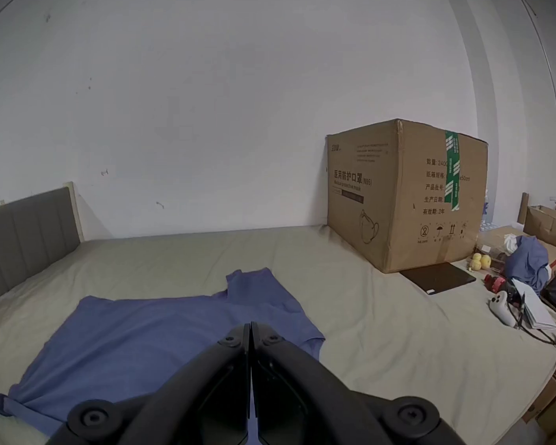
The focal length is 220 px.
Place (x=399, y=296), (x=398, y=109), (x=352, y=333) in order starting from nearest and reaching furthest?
(x=352, y=333) < (x=399, y=296) < (x=398, y=109)

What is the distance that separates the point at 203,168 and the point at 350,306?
36.67 inches

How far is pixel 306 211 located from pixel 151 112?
3.274 feet

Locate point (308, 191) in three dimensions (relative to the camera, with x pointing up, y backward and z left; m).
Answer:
(0.169, -1.208, -0.168)

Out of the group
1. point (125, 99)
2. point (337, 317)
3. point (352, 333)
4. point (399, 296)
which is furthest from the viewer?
point (125, 99)

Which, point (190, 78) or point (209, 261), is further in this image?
point (190, 78)

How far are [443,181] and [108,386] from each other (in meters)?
1.050

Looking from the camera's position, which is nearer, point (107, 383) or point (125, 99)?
point (107, 383)

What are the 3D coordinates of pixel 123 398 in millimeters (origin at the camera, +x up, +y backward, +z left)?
(-301, -237, 254)

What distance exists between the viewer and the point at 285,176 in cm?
116.6

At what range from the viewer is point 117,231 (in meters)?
1.081

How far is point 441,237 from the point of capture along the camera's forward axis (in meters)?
0.694

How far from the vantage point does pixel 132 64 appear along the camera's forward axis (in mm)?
854

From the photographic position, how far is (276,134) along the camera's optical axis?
109.9cm

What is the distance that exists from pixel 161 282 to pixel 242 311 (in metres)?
0.312

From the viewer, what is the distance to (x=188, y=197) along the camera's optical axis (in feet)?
3.643

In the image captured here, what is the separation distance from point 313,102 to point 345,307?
39.64 inches

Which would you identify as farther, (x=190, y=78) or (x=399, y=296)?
(x=190, y=78)

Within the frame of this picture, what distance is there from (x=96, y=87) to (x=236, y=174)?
1.011m

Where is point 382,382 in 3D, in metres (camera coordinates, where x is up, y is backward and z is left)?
(-0.281, -0.307, -0.196)

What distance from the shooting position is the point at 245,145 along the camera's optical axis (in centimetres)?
108.9

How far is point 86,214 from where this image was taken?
1014 millimetres

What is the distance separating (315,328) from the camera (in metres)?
0.454
